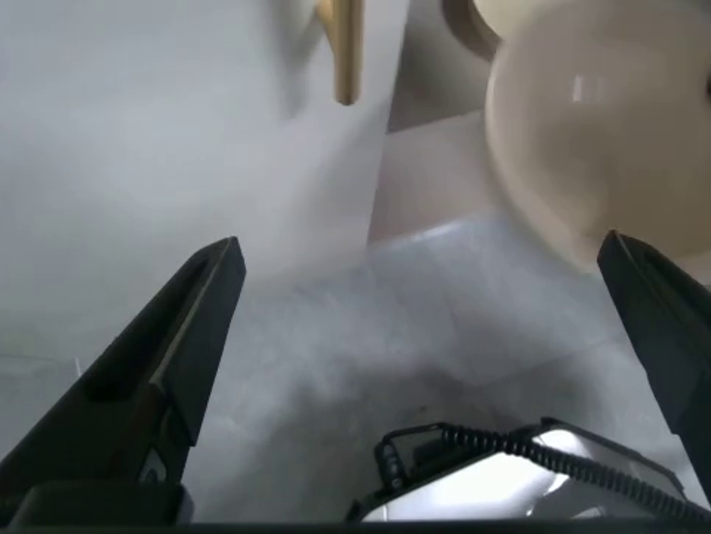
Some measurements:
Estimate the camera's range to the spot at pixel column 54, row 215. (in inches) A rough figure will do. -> around 11 in
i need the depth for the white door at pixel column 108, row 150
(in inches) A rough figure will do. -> around 9 in
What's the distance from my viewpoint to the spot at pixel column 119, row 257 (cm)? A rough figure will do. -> around 37 cm
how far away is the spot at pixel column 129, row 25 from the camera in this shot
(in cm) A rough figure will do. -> around 17 cm
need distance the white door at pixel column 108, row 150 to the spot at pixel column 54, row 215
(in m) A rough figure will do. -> around 0.07 m
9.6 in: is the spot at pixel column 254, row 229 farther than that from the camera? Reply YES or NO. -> YES
